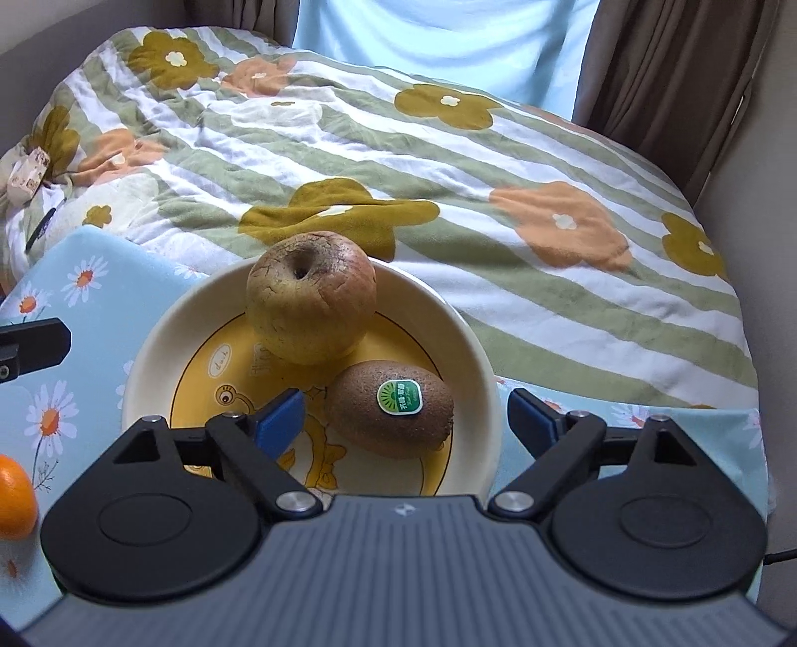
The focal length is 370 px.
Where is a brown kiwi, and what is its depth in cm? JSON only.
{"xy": [355, 414], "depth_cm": 16.8}
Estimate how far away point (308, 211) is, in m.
0.566
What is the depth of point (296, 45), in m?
1.237
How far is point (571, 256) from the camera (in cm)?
56.8
